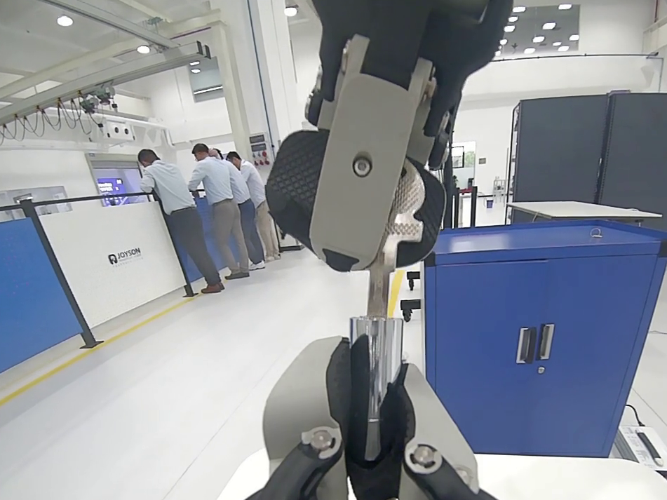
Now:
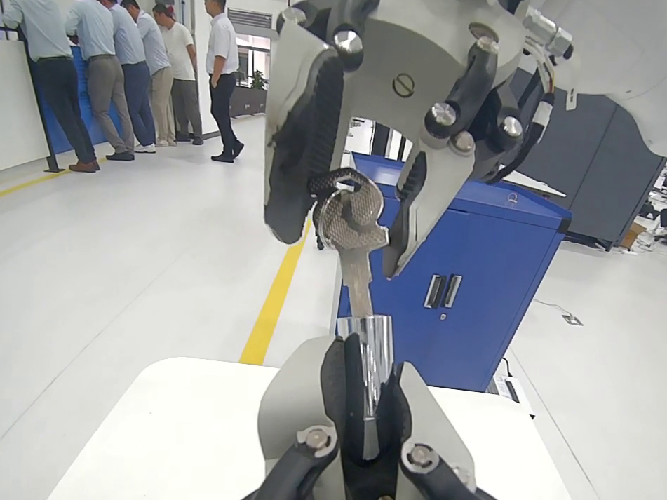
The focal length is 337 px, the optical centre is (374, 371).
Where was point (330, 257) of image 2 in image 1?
[416, 327]
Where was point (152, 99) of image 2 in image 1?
[259, 226]
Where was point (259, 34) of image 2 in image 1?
hidden
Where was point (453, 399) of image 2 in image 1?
[562, 469]
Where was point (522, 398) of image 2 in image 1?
[663, 451]
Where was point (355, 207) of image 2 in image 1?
moved
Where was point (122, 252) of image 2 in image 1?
[241, 352]
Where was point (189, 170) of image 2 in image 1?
[292, 276]
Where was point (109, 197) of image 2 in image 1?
[231, 309]
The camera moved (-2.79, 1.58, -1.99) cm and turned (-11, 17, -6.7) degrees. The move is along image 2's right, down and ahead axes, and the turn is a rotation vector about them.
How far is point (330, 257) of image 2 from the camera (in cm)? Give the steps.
Same point in image 1: (416, 327)
Lens distortion: small
With the camera's turn undone = (416, 327) rotated by (11, -17, 6.7) degrees = (324, 257)
Shift in x = 324 - 330 = -6 px, too small to triangulate
Depth ≈ 244.2 cm
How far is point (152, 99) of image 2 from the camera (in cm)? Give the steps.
Same point in image 1: (259, 226)
Lens distortion: too large to triangulate
Depth ≈ 377.0 cm
